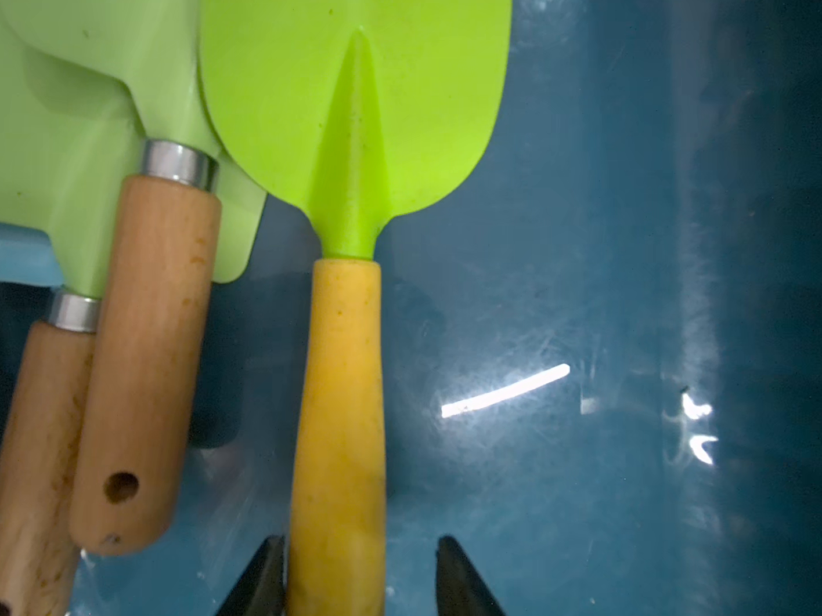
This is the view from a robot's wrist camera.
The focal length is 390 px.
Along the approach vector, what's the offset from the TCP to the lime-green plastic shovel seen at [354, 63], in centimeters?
About 3.4cm.

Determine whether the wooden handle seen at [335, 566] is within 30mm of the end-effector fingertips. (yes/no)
Yes.

